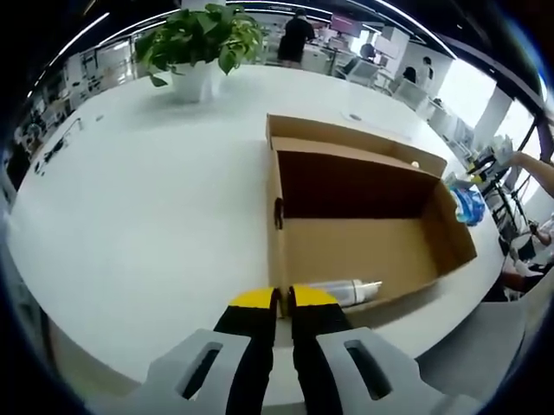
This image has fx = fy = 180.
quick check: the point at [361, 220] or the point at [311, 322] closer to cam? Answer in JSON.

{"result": "point at [311, 322]"}

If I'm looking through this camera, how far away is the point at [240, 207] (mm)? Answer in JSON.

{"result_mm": 239}

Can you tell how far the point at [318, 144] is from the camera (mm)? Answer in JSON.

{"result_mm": 317}

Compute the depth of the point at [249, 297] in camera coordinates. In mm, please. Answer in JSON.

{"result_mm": 93}

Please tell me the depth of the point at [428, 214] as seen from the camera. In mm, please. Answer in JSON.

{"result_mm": 255}

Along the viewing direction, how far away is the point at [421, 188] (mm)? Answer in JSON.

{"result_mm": 241}

